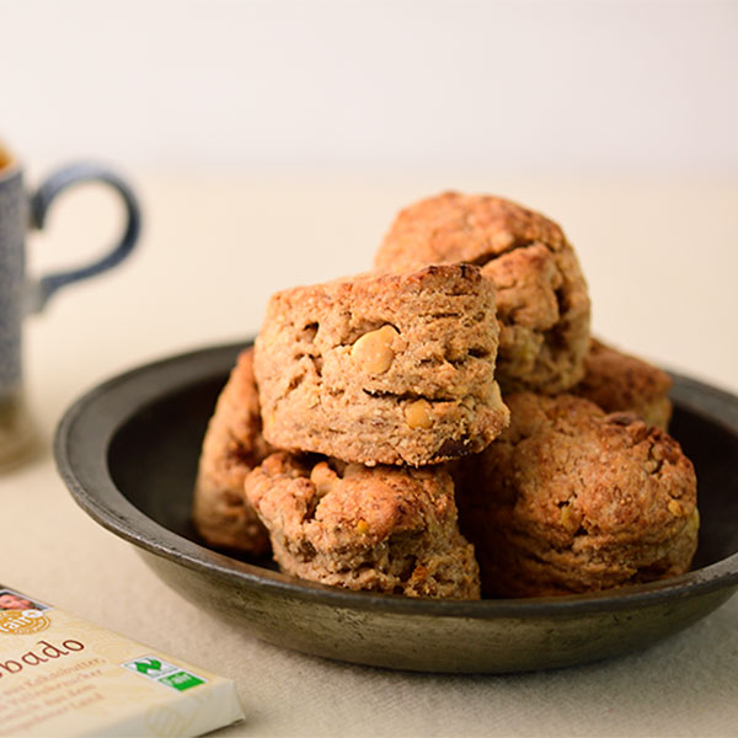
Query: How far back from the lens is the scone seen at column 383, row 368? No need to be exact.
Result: The camera is 42 centimeters from the scone seen at column 383, row 368.
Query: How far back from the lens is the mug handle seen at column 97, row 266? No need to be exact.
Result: The camera is 61 centimeters from the mug handle seen at column 97, row 266.
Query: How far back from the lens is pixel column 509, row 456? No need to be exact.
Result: The camera is 45 centimeters from pixel column 509, row 456.
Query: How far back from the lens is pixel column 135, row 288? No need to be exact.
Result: The camera is 80 centimeters from pixel column 135, row 288.
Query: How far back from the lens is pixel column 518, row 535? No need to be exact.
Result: The camera is 45 centimeters from pixel column 518, row 535.
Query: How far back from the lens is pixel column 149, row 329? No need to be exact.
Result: The camera is 73 centimeters from pixel column 149, row 329.
